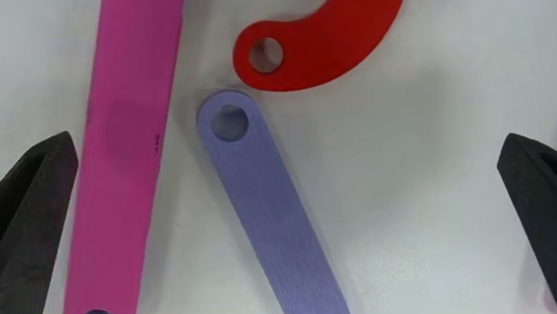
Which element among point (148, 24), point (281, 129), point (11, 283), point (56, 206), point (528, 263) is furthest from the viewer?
point (528, 263)

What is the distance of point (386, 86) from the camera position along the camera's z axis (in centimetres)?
15.9

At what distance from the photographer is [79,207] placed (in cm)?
13.8

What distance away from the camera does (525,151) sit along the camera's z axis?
0.365ft

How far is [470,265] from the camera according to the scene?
17.5 centimetres

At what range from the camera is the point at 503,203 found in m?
0.173

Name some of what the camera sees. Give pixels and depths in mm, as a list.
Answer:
- purple bar [274, 222]: 153 mm

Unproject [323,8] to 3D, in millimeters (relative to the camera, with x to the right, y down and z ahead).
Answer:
(12, -39, 145)

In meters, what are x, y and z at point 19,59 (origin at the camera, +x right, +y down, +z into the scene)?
(-0.067, -0.025, 0.139)

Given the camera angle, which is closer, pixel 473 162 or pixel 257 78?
pixel 257 78

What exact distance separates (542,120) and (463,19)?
41 millimetres

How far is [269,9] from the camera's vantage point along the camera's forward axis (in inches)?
5.83

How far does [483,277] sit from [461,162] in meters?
0.039

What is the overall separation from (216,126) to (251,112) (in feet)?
0.035

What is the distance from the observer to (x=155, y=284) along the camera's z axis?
157 mm

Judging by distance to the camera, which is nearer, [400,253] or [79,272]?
[79,272]

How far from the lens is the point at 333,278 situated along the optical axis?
16.0 cm

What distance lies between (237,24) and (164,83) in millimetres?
27
